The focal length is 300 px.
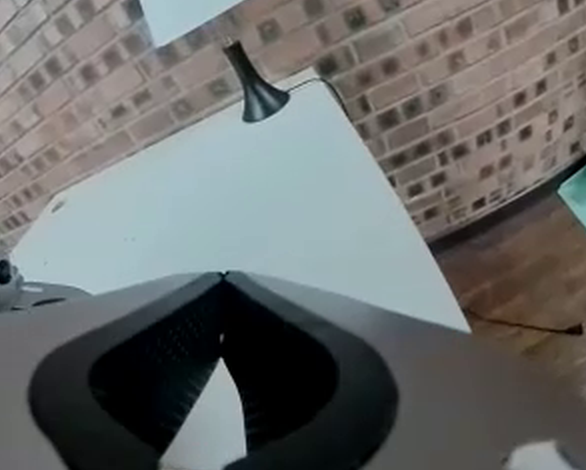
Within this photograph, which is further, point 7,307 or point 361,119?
point 361,119

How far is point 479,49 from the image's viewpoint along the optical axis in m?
0.572

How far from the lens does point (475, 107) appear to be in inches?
26.75

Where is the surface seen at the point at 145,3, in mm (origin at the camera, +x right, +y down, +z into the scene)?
(-206, -324, 307)

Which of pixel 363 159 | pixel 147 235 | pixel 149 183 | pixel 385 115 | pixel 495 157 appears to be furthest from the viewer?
pixel 495 157

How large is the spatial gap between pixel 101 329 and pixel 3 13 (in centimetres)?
81.7

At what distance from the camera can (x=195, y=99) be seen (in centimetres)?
58.0

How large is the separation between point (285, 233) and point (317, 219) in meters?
0.034

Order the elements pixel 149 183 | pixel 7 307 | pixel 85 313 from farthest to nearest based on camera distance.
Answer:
pixel 149 183, pixel 7 307, pixel 85 313

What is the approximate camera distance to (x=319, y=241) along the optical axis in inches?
11.08

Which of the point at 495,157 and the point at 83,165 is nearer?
the point at 83,165

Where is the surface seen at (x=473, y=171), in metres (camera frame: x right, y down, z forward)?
(0.515, -0.149, 0.825)

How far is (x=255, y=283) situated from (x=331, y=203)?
208 mm

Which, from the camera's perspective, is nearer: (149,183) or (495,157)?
(149,183)

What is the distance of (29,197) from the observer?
740 millimetres

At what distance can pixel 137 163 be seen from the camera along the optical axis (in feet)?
2.013

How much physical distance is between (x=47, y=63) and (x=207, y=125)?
0.421 meters

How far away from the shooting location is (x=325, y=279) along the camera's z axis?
255 mm

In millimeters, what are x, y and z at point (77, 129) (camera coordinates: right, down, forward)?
(-534, -233, 595)

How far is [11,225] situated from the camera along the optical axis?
829 millimetres

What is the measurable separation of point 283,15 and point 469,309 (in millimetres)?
948

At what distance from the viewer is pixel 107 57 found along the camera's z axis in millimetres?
480

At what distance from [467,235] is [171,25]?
1060 mm
